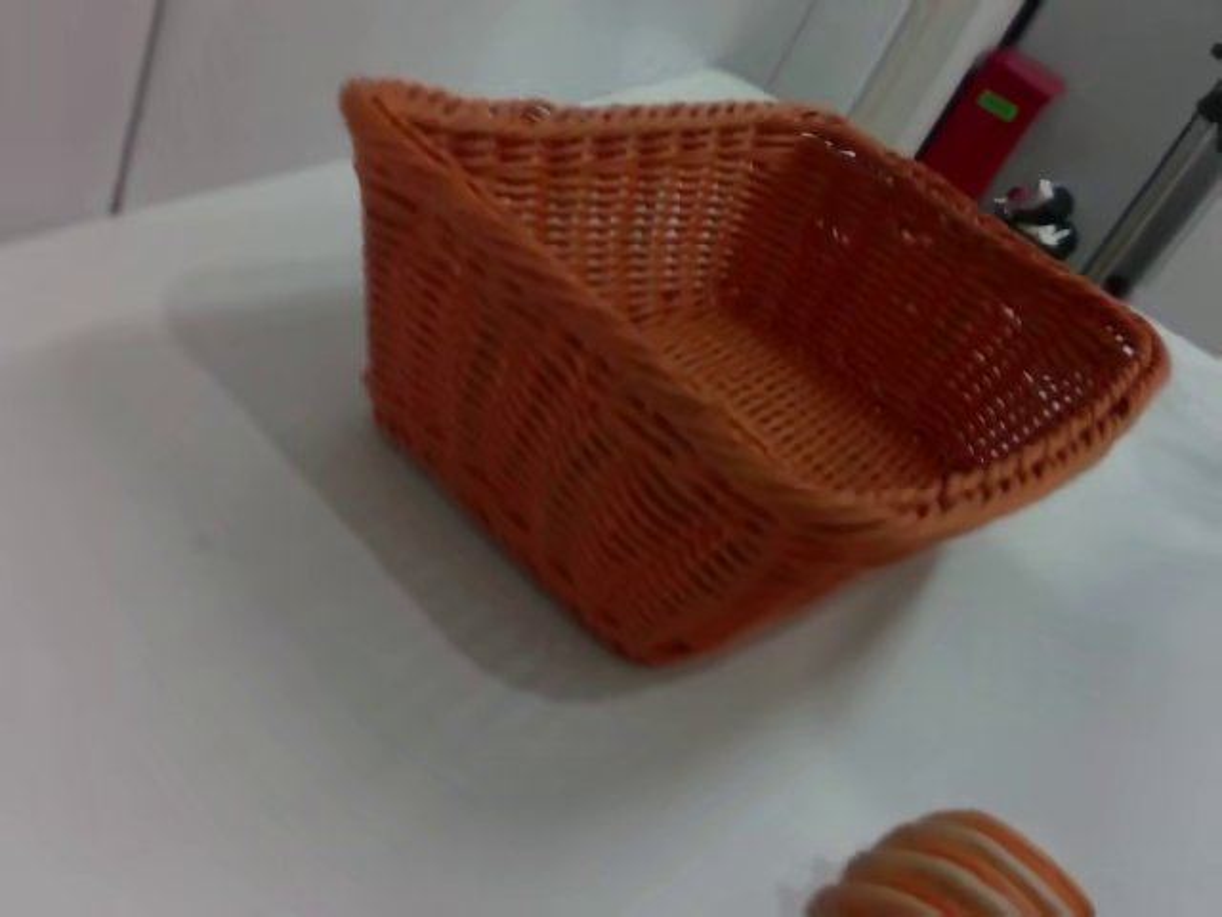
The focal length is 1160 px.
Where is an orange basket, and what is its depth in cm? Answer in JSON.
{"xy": [715, 352], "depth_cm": 49.0}
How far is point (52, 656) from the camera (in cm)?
25.2
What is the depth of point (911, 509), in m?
0.264
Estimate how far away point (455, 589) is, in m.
0.320
